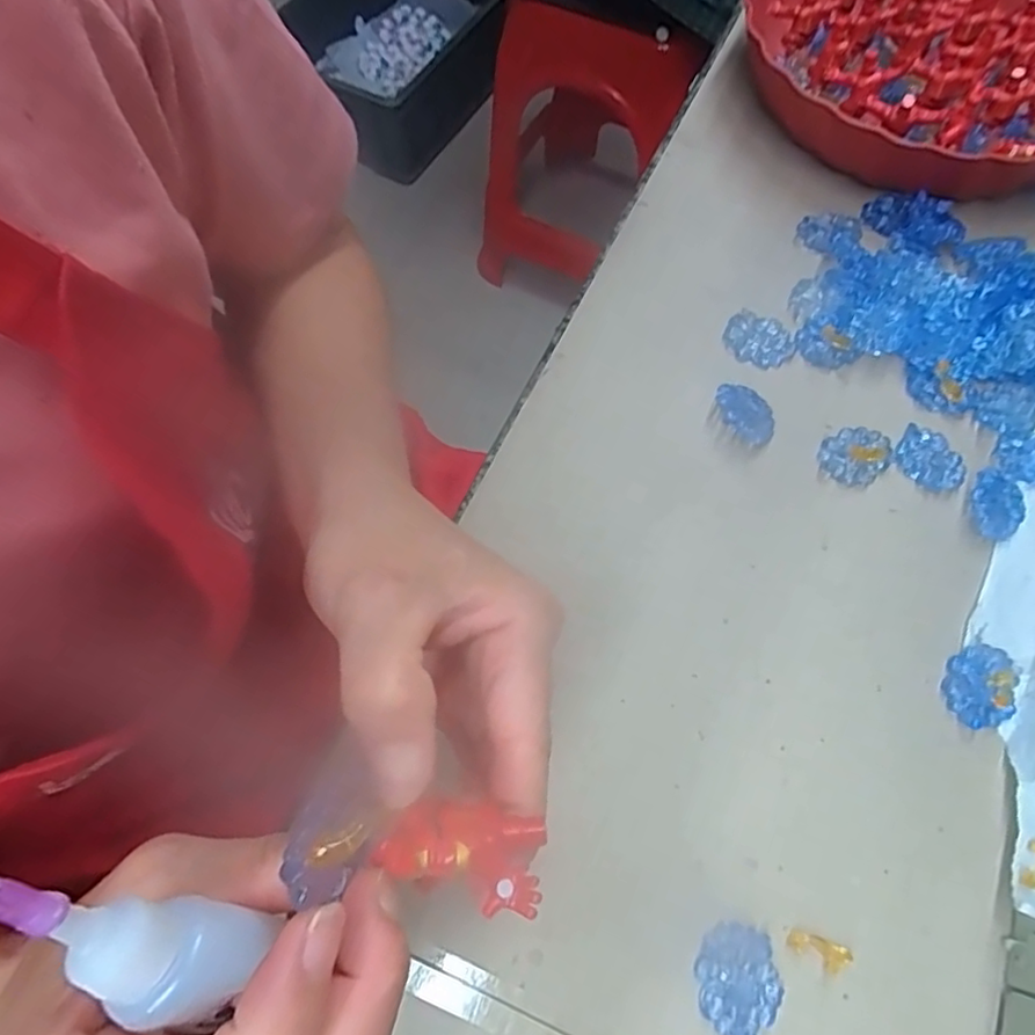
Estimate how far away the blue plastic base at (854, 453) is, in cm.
34.2
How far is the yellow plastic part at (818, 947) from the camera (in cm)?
25.7
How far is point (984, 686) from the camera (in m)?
0.296
